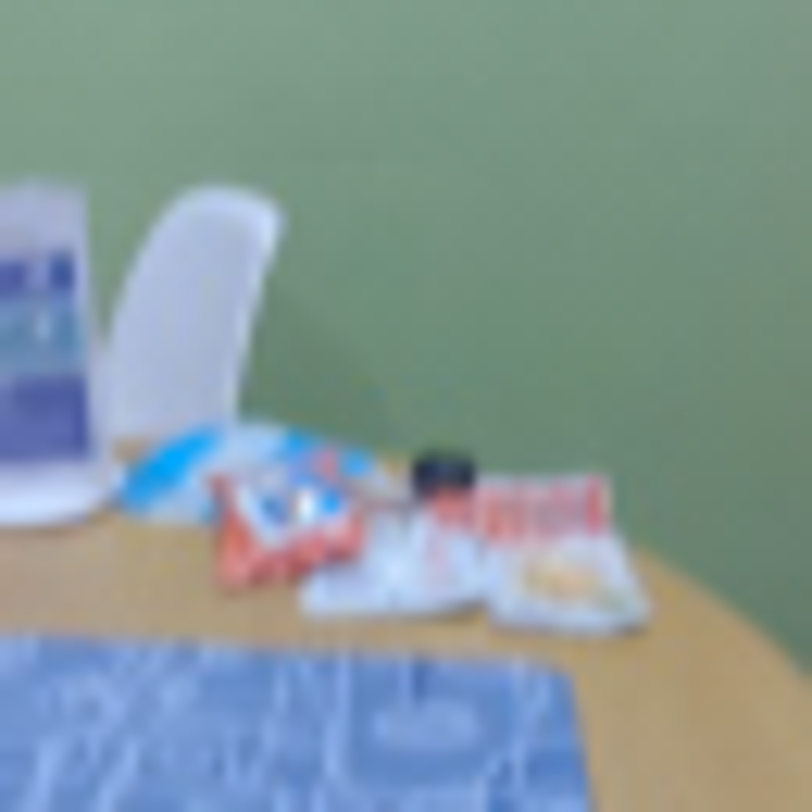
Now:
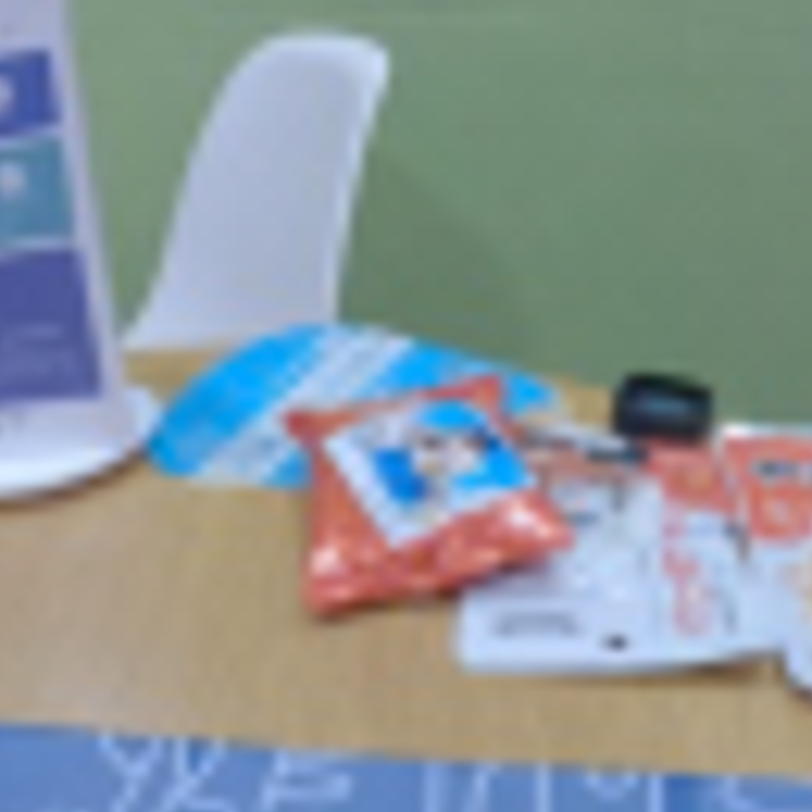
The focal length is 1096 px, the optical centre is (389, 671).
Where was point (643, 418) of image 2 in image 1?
[431, 478]
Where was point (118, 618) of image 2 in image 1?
[109, 588]
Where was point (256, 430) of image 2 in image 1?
[187, 487]
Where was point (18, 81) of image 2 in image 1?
[53, 264]
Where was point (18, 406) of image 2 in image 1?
[38, 462]
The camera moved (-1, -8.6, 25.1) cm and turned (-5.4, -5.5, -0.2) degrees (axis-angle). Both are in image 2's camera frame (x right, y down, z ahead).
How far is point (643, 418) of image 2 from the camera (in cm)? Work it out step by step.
In image 1: (431, 478)
Lens distortion: too large to triangulate
Depth ~ 41.9 cm
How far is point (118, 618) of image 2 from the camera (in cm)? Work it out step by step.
In image 1: (109, 588)
Lens distortion: small
Without the rotation = (109, 588) rotated by (5.4, 5.5, 0.2) degrees = (217, 485)
Disparity in y = 485 - 618 = -133 px
Pixels from centre = 485 - 671 = -186 px
Depth = (focal length * move down - pixels from centre * move ahead) / disparity = (1096 * (-8.6) - (-186) * 25.1) / (-133) = (-9425.6 - (-4668.6)) / (-133) = -4757 / (-133) = 35.8 cm
